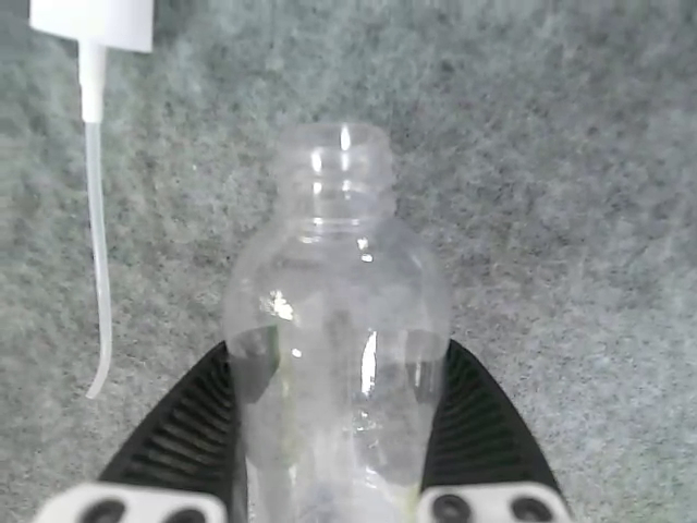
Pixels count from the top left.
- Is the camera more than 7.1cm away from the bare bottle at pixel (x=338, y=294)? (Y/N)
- Y
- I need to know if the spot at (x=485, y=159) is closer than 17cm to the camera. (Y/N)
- Y
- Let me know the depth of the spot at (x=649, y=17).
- 11.2cm
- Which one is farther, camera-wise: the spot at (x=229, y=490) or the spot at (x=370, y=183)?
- the spot at (x=370, y=183)
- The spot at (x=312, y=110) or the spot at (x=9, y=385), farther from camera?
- the spot at (x=9, y=385)
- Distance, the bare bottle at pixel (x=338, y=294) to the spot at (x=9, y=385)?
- 12.4cm
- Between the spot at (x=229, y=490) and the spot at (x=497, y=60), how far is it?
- 10.8cm
